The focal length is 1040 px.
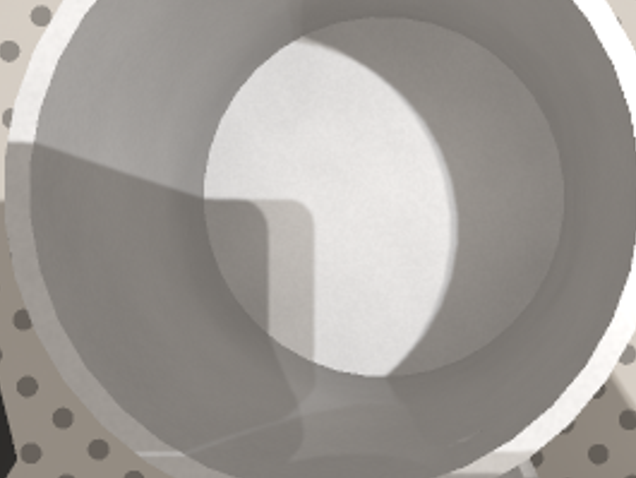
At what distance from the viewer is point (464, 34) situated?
8.01 inches

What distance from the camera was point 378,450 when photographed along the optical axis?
0.480 feet

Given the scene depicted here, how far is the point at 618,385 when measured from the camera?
207mm

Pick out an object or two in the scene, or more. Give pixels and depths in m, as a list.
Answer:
- mug (342, 205): 0.209 m

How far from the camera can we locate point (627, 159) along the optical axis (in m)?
0.127

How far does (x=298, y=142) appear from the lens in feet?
0.689

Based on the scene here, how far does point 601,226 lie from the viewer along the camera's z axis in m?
0.149

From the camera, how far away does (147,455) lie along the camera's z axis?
128 millimetres
